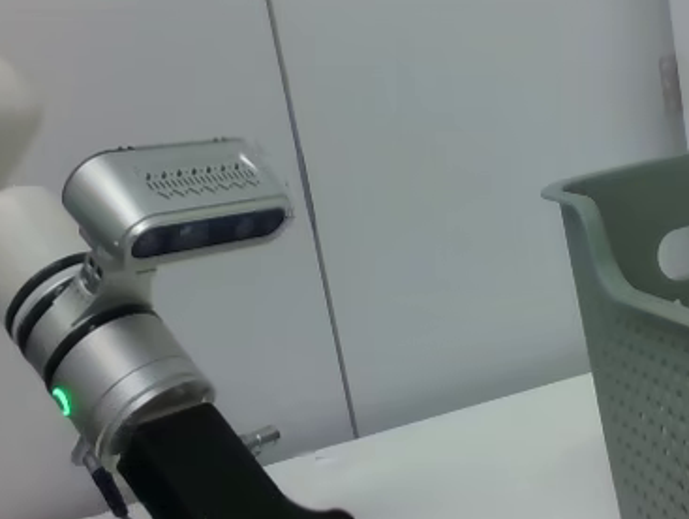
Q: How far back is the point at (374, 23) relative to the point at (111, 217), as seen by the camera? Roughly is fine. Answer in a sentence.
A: Compared with the point at (111, 217), the point at (374, 23) is farther from the lens by 35 centimetres.
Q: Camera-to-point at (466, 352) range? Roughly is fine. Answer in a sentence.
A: The point at (466, 352) has a depth from the camera of 89 centimetres.
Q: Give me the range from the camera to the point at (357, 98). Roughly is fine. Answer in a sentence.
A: The point at (357, 98) lies at roughly 84 centimetres from the camera.
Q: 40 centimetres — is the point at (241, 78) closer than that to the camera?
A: no
